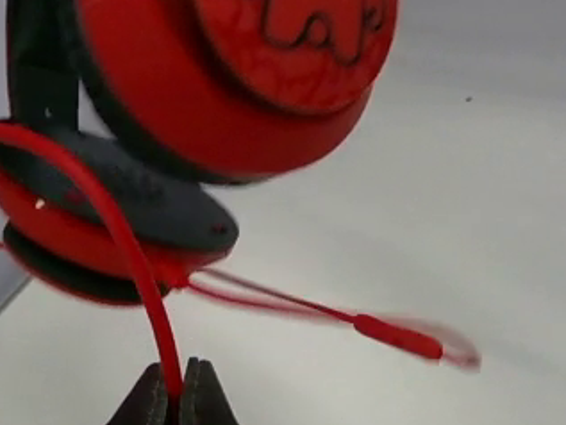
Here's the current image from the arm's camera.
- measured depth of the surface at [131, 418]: 4 in.
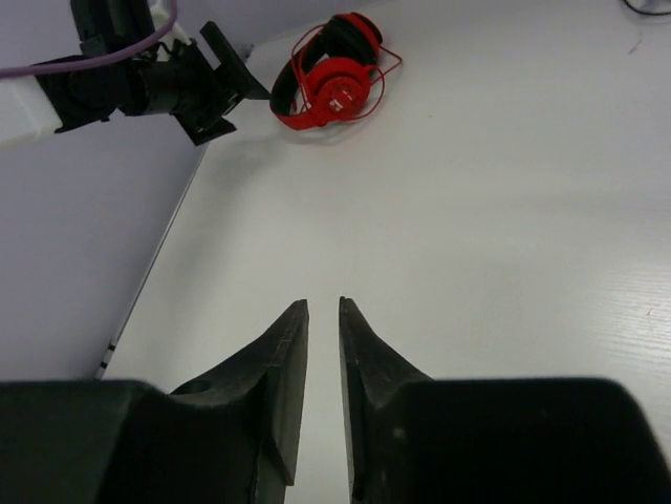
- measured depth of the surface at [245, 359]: 4 in.
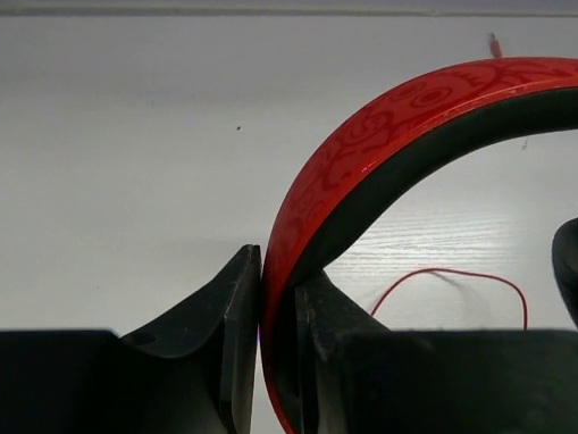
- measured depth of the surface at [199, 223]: 19 in.
